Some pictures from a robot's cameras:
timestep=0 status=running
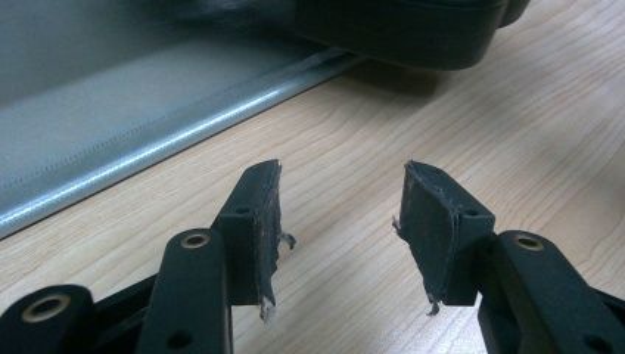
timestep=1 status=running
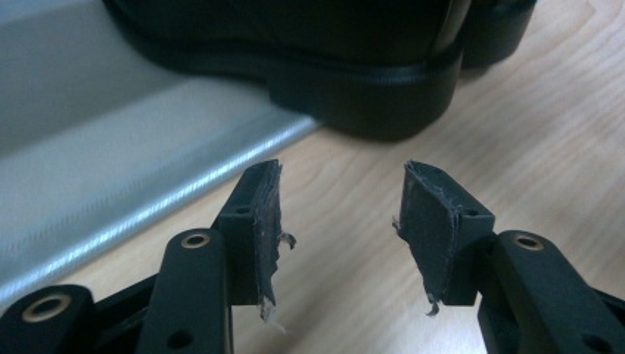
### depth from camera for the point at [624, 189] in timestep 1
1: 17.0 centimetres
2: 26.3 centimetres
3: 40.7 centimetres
1: 17.0 centimetres

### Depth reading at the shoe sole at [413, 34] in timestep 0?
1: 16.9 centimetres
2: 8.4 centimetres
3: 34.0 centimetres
1: 16.9 centimetres

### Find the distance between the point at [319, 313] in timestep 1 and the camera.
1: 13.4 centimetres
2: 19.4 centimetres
1: 13.4 centimetres

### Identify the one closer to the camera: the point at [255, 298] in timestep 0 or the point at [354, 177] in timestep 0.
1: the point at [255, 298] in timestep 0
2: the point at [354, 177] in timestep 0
1: the point at [255, 298] in timestep 0

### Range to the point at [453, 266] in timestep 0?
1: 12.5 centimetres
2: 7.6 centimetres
2: 7.6 centimetres

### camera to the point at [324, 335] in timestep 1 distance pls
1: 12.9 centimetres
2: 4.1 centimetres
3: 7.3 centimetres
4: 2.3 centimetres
1: 12.9 centimetres

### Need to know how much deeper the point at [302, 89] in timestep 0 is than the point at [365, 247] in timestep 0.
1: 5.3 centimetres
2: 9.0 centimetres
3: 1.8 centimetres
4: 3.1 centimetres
1: 5.3 centimetres

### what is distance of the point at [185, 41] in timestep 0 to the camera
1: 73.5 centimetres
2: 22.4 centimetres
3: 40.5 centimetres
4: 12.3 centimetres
2: 22.4 centimetres

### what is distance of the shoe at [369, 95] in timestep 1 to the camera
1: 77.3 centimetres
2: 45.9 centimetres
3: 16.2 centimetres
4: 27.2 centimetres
3: 16.2 centimetres

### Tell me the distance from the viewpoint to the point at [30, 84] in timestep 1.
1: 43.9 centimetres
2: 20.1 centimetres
2: 20.1 centimetres

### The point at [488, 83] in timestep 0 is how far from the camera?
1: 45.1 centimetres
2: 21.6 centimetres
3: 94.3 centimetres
2: 21.6 centimetres

